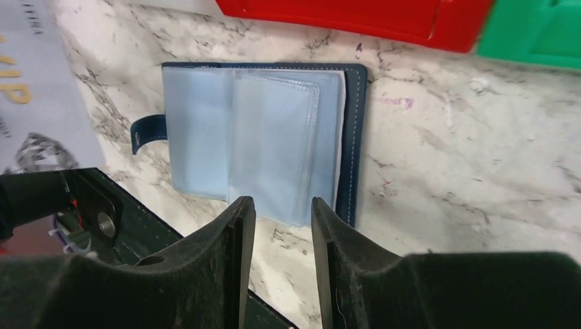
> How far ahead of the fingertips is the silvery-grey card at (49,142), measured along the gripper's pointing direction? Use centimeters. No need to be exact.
About 1 centimeter.
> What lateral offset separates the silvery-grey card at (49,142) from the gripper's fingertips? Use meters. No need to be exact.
0.10 meters to the left.
